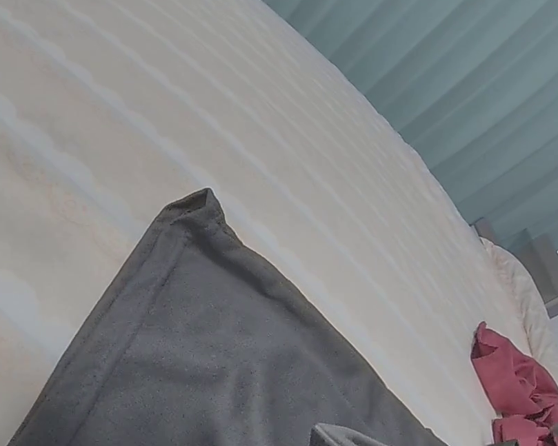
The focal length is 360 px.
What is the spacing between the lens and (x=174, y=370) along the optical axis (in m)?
0.139

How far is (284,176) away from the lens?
33.6 cm

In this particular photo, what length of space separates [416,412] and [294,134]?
309 millimetres

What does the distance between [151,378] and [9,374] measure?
57 mm

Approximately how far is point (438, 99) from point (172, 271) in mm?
1478

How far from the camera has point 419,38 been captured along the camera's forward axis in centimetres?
127.8

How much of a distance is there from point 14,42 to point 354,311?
1.058ft

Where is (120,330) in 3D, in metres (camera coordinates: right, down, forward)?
(-0.063, 0.044, 0.131)

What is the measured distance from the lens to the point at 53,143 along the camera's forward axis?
0.161 m

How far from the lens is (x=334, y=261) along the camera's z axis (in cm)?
31.5

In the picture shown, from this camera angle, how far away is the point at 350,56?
1.354 m

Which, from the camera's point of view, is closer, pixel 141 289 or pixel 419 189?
pixel 141 289

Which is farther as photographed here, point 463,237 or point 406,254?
point 463,237

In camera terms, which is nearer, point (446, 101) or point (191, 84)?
point (191, 84)

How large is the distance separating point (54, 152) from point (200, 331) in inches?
4.68

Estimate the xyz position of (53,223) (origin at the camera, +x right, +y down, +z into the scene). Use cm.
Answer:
(-9.8, -0.1, 13.6)

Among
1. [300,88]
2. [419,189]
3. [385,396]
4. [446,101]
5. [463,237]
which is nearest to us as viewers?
[385,396]

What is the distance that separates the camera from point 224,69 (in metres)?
0.396

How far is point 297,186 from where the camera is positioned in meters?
0.343

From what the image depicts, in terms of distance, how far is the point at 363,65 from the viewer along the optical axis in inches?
53.75

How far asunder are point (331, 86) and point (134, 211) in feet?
2.354

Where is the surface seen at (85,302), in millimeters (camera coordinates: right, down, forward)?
(-77, 33, 128)

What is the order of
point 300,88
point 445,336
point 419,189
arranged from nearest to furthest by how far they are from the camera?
point 445,336
point 300,88
point 419,189
